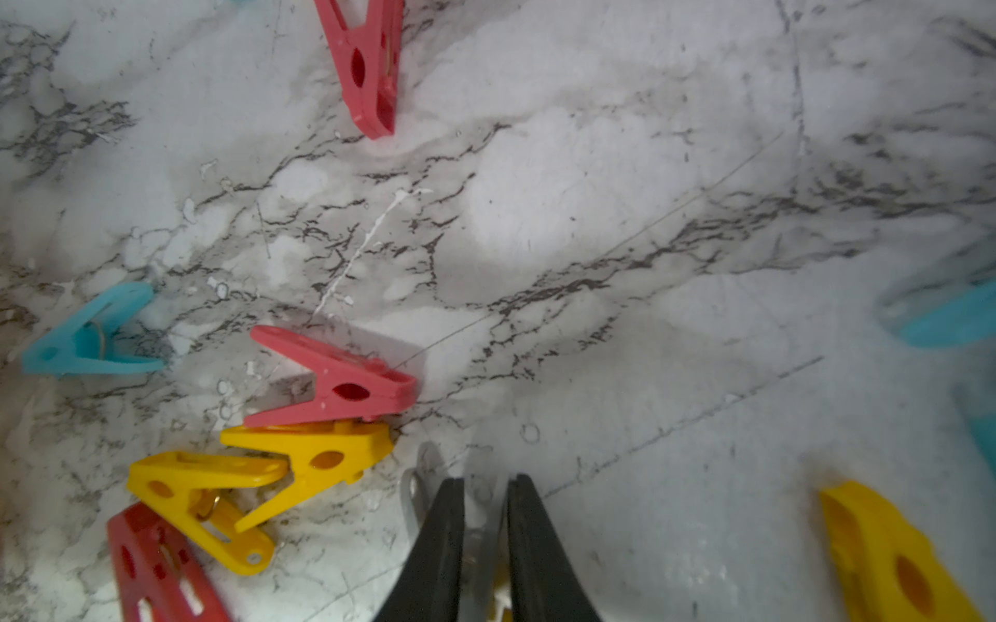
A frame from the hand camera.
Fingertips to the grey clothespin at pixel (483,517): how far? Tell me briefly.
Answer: The separation between the fingertips and the grey clothespin at pixel (483,517) measures 1.1cm.
